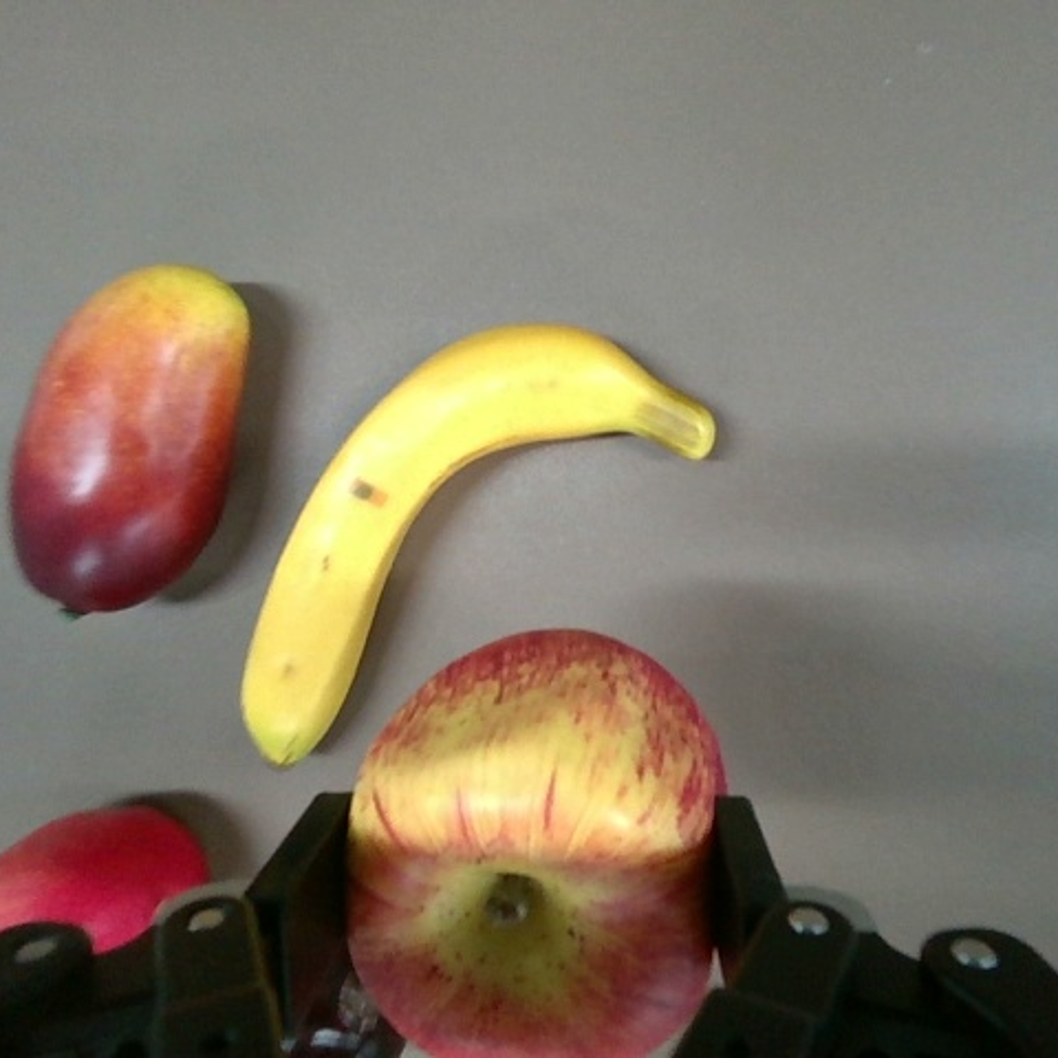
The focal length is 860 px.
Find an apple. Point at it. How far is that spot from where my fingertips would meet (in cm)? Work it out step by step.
Where the fingertips would meet: at (531, 861), depth: about 16.4 cm
Apple: at (530, 832), depth: about 12.9 cm
Ahead = object depth - fingertip depth = 12.9 - 16.4 = -3.5 cm
Right of the fingertips: about 0.2 cm
Down from the fingertips: about -1.8 cm
Total distance = sqrt(ahead^2 + right^2 + down^2) = sqrt((-3.5)^2 + 0.2^2 + (-1.8)^2) = 3.9 cm
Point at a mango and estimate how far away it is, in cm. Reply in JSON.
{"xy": [128, 435], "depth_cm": 26.5}
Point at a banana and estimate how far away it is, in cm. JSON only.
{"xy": [424, 497], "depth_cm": 27.4}
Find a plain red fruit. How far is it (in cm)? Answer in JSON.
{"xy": [67, 876], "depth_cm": 27.2}
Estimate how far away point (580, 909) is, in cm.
13.3
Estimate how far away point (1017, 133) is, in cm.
27.0
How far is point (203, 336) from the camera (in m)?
0.27
